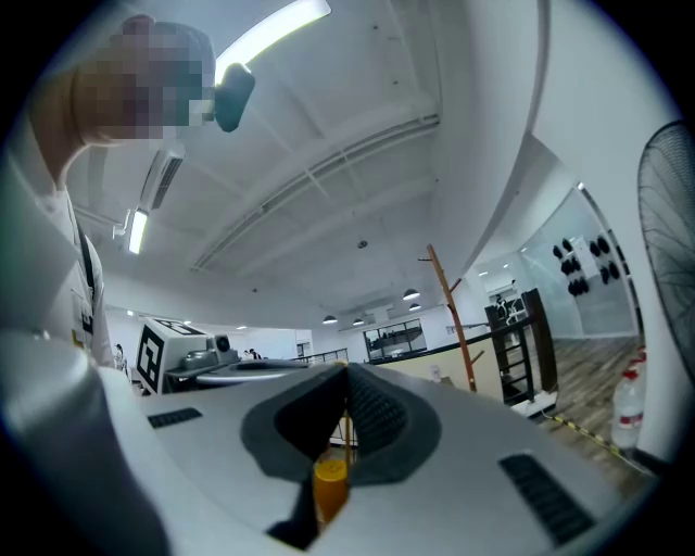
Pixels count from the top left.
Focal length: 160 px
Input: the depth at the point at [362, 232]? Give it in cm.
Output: Close to 376.8 centimeters.
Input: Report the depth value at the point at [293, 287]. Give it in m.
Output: Roughly 5.502 meters.
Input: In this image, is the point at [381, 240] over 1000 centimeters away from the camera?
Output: no
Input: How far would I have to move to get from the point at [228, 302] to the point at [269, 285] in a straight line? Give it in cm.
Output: Estimated: 139.3 centimeters.
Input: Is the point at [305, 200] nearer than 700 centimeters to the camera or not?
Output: yes
